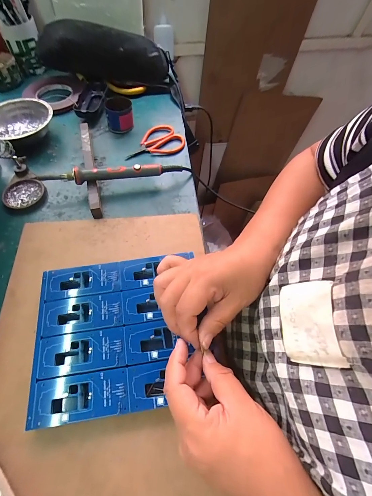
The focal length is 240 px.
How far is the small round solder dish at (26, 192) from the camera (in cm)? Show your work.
Opposite edges: (2, 198), (45, 190)
Real size: about 7.3 cm
Size in the image = sqrt((45 - 2)^2 + (198 - 190)^2) = 44 px
Distance = focal length * real size / size in the image = 240 * 7.3 / 44 = 39.8 cm
